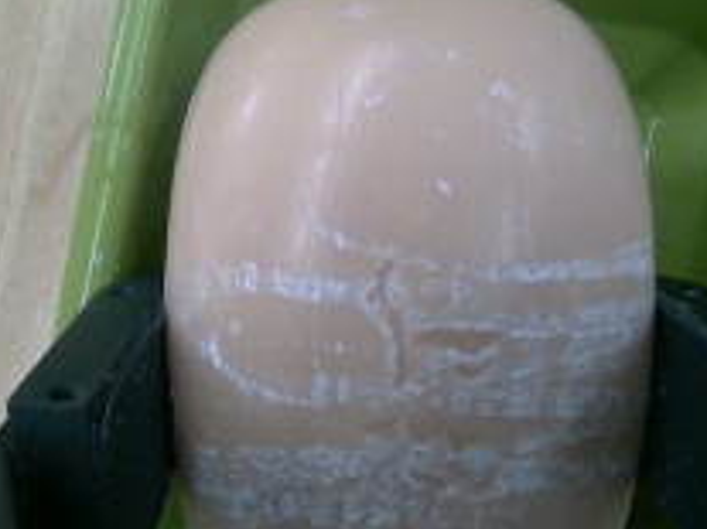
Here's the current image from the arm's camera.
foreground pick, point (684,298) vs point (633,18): point (684,298)
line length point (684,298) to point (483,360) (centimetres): 2.9
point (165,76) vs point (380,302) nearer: point (380,302)
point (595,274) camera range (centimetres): 7.1
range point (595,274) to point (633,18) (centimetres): 5.2
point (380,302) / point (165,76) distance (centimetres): 4.5
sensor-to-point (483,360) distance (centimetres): 6.8
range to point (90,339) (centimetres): 7.2
